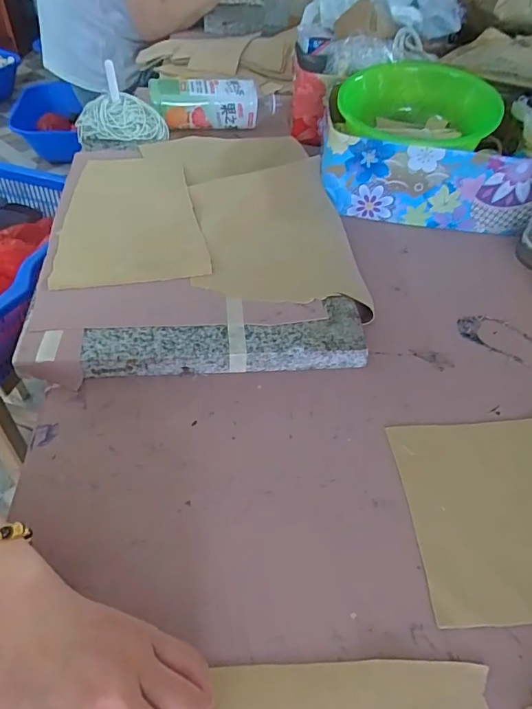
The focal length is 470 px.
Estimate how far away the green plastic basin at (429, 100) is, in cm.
57.7
